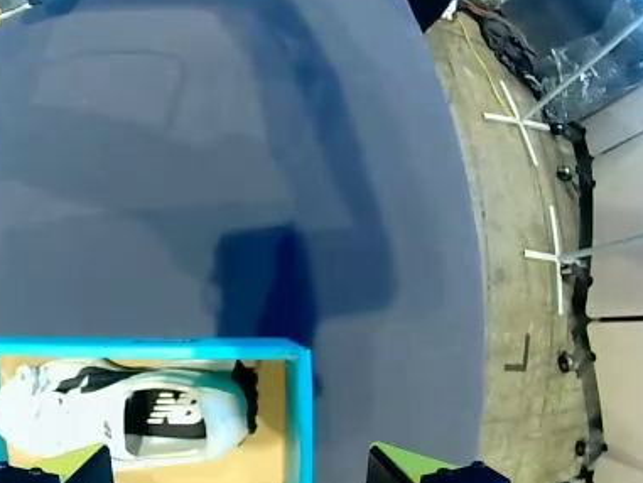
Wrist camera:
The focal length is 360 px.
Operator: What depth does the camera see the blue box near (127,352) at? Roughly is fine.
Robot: 19 cm
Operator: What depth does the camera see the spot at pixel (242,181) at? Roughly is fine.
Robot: 38 cm
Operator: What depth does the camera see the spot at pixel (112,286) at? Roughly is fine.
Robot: 33 cm
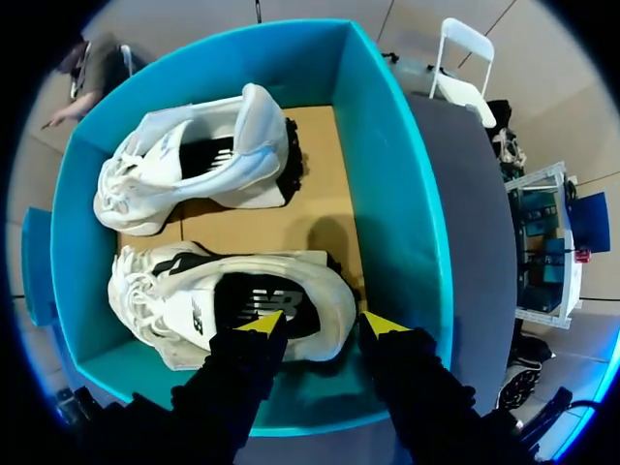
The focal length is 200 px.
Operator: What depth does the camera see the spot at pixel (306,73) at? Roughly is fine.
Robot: 17 cm
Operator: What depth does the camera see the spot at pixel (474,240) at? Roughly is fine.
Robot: 24 cm
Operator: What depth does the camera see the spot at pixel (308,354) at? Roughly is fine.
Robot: 11 cm
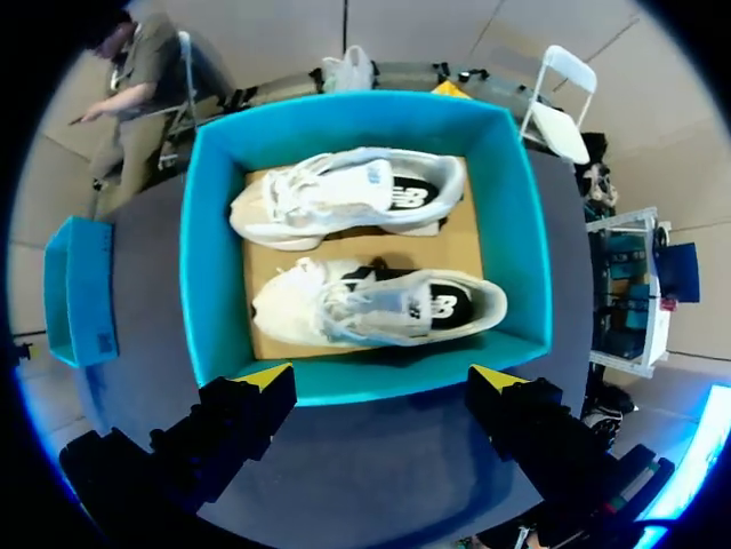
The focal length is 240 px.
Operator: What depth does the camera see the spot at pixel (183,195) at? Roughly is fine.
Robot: 30 cm
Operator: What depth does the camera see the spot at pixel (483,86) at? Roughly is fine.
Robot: 123 cm
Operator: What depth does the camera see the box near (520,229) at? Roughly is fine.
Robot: 25 cm
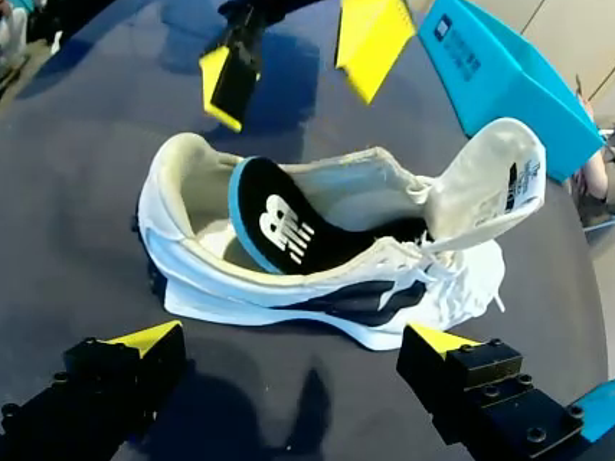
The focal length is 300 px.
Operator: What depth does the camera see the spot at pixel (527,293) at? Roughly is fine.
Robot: 30 cm
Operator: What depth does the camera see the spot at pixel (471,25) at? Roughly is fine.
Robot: 37 cm
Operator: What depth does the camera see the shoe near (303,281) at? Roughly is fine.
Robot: 14 cm
